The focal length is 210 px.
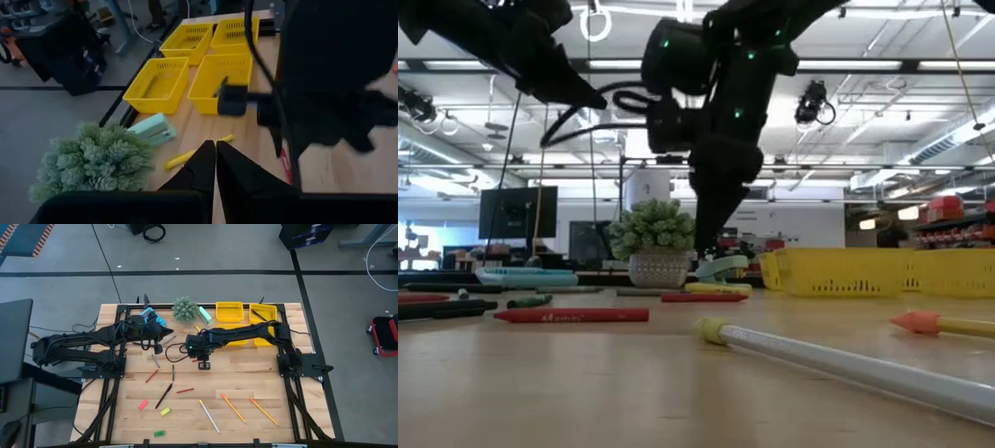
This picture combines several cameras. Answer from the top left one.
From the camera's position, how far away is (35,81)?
260.2 centimetres

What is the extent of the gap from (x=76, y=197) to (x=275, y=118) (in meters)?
0.22

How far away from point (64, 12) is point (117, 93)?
905 millimetres

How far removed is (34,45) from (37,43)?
0.04 meters

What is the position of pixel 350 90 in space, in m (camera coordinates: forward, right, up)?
(0.134, 0.097, 0.014)

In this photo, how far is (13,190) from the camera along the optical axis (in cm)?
146.6

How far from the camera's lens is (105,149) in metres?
0.27

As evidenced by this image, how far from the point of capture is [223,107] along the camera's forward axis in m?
0.24

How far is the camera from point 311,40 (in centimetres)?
12.3

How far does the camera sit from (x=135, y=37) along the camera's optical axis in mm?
2901

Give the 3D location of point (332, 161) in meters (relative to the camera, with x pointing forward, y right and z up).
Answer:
(0.320, 0.205, -0.076)

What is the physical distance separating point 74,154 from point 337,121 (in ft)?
0.93

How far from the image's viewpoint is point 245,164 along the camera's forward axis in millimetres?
76

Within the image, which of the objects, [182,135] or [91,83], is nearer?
[182,135]

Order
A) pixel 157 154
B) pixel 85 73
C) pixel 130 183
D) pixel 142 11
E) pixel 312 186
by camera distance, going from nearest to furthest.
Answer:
pixel 130 183
pixel 312 186
pixel 157 154
pixel 85 73
pixel 142 11

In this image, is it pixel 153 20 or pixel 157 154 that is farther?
pixel 153 20

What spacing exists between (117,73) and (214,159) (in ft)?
8.08

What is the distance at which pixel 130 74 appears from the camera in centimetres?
224.5

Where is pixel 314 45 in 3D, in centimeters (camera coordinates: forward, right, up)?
(12.4, 6.8, 3.9)

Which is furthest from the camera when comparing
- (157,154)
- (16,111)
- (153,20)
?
(153,20)

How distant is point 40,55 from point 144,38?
1292 mm

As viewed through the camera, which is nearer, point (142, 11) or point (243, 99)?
point (243, 99)

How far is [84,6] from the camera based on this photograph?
254.9 cm
